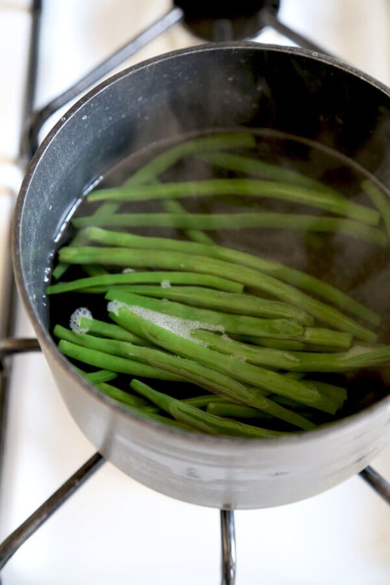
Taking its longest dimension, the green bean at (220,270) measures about 13 cm.
